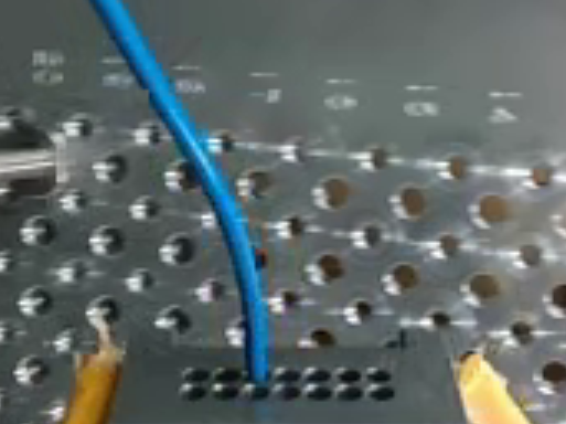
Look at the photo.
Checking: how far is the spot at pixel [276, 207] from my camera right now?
25.9 centimetres

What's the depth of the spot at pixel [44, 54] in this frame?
26.7 centimetres

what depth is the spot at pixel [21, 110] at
27.0 centimetres

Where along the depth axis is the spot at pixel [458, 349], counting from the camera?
25.4 centimetres

